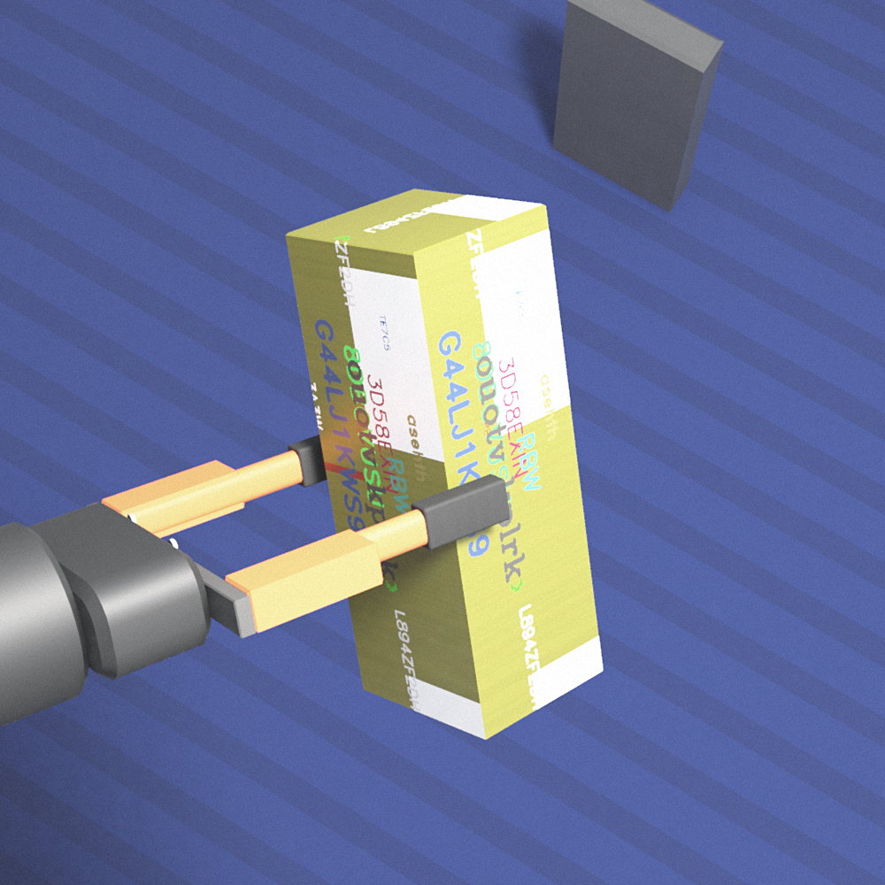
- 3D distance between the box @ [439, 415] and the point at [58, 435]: 1.087 m
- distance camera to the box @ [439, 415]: 0.696 m
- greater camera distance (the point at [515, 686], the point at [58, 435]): the point at [58, 435]
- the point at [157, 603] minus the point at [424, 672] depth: -0.108 m
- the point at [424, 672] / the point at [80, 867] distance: 0.942 m
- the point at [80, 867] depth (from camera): 1.614 m
